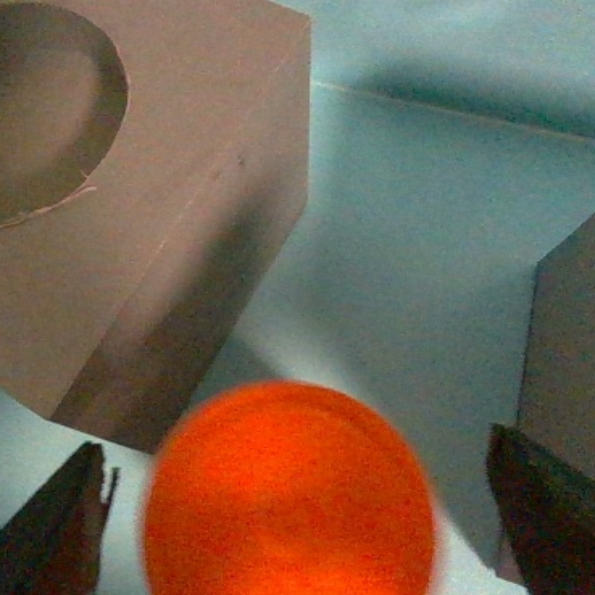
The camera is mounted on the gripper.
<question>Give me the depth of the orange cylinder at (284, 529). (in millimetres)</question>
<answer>The depth is 99 mm.</answer>
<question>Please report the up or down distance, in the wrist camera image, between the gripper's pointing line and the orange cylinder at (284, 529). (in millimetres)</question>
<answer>A correction of 10 mm down.</answer>
